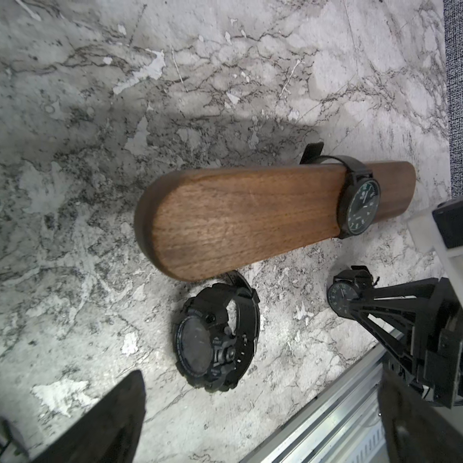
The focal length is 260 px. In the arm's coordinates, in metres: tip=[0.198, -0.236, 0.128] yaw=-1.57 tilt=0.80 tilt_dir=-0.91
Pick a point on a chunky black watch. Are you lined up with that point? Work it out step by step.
Chunky black watch: pixel (214, 352)
Where the gripper would land if lowered vertically: (156, 310)
Offset right in the picture ≈ 0.021 m
Offset up in the picture ≈ -0.019 m
Picture right, in the arm's axes = (cos(yaw), sin(yaw)) = (cos(-1.57), sin(-1.57)) = (0.001, -1.000)
Picture up, in the arm's axes = (-sin(yaw), cos(yaw)) = (1.000, 0.001)
Move = offset right * picture right + offset up * picture up = 0.021 * (0.001, -1.000) + (-0.019) * (1.000, 0.001) = (-0.019, -0.021) m
Target = tip + move = (0.198, -0.236) + (-0.019, -0.021) = (0.179, -0.257) m
Distance to move = sqrt((-0.019)^2 + (-0.021)^2) = 0.028 m
Lined up (within 0.02 m)? 0.028 >= 0.02, so no
